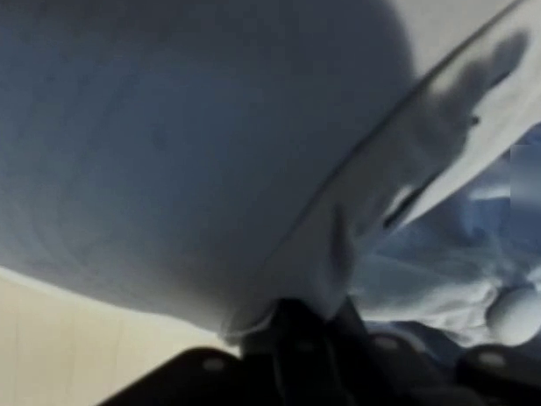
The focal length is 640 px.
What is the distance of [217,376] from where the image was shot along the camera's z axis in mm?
114

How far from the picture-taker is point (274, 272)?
0.449 feet

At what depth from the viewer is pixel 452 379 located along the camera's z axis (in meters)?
0.12

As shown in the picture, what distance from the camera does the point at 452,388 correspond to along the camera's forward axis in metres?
0.11

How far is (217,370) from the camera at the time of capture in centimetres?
11.5

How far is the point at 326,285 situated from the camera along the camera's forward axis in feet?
0.45

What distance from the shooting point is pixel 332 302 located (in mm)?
140

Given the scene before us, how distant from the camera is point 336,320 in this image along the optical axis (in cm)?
14.2
